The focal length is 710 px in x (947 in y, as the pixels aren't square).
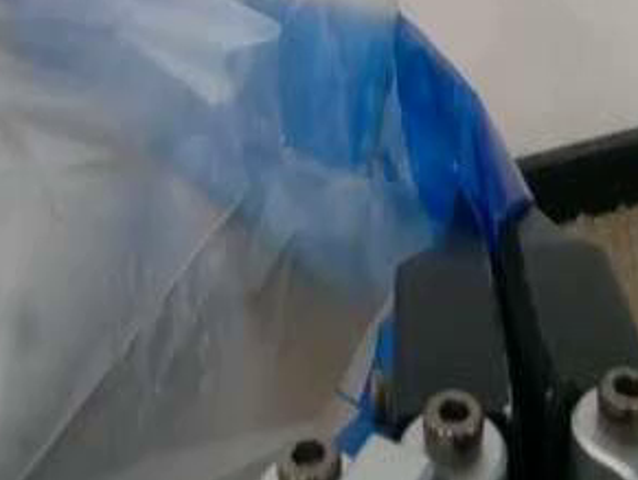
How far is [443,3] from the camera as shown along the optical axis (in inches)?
17.49

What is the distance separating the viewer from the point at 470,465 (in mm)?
85

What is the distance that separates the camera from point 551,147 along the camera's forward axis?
1.614 feet

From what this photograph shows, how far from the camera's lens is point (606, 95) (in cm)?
47.4
